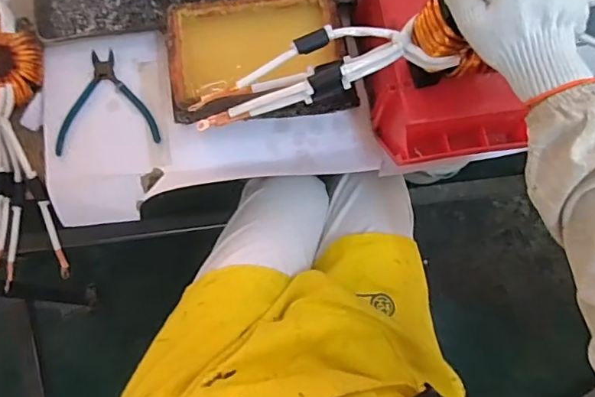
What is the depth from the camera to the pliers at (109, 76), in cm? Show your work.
Edge pixels: (55, 138), (162, 138)
Actual span across the view ≈ 13.5 cm
Span in pixels = 162 − 55 = 107 px
Focal length ≈ 510 px
Distance from the camera = focal length × actual span / span in pixels = 510 × 13.5 / 107 = 64.3 cm
